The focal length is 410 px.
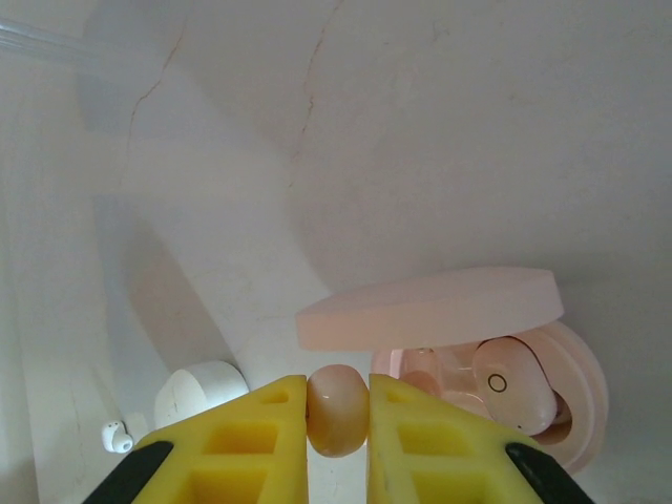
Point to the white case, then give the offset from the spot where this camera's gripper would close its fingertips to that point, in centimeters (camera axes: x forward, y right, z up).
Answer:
(201, 390), offset (8.0, -5.8, -2.5)

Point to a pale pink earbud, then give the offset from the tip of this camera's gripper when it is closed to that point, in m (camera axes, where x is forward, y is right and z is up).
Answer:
[337, 417], offset (-0.012, -0.001, 0.001)

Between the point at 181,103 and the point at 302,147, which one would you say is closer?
the point at 302,147

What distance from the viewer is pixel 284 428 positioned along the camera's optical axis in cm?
6.9

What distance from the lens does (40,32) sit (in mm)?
384

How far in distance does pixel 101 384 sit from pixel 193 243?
0.193 m

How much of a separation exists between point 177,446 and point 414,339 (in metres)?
0.041

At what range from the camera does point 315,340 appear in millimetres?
86

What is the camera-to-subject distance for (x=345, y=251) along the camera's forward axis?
148mm

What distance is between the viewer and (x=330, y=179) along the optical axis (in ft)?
0.494

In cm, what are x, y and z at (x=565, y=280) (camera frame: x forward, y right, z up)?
(10.1, 5.7, -0.7)

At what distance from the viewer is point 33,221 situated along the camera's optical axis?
0.446 metres

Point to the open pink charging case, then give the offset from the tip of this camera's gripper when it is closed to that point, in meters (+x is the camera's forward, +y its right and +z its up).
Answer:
(573, 404), offset (-0.010, 0.048, 0.002)

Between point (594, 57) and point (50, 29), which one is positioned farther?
point (50, 29)

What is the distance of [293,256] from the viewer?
16.6 cm

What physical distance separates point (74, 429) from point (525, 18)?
1.538 ft

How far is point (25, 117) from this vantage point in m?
0.438

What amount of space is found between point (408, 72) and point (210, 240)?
12.7 centimetres

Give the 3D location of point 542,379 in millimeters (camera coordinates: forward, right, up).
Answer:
(87, 44, -27)

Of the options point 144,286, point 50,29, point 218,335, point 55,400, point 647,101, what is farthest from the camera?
point 55,400

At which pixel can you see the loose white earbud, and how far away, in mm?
[116,435], 289 mm
